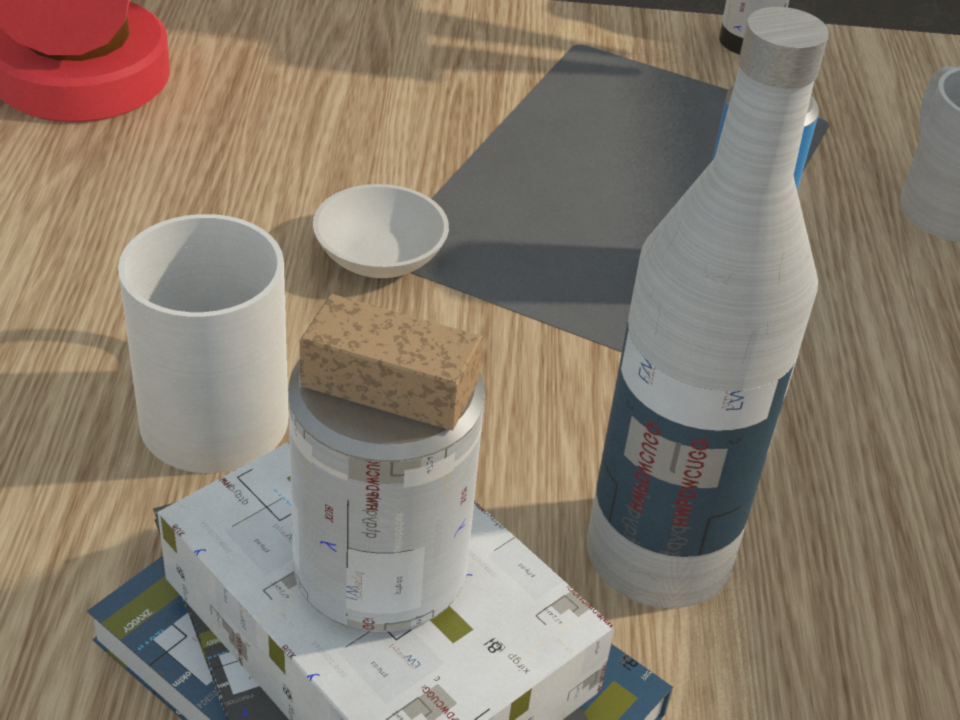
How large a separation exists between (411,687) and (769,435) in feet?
0.657

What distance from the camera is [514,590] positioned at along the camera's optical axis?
0.595 meters

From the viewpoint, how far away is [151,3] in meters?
1.093

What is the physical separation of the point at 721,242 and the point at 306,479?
7.43 inches

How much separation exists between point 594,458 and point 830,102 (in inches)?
17.00

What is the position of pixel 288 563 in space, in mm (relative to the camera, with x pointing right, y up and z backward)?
(-82, -87, -597)

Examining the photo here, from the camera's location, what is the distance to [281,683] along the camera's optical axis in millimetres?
584

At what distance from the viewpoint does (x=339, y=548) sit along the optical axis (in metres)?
0.539

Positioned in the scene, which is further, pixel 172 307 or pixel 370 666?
pixel 172 307

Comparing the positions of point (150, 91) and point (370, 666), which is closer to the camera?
point (370, 666)

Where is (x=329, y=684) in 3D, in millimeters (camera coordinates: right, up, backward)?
(-60, -128, -554)

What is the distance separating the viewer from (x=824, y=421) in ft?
2.628

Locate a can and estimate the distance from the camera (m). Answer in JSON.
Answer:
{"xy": [379, 508], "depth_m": 0.518}

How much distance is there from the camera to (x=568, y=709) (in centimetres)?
60.3

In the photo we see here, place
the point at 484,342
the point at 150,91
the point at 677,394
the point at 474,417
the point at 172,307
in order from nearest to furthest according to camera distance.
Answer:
the point at 474,417, the point at 677,394, the point at 172,307, the point at 484,342, the point at 150,91

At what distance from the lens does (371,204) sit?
895 millimetres

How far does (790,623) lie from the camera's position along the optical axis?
0.693 metres

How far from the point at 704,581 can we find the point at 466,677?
171 mm
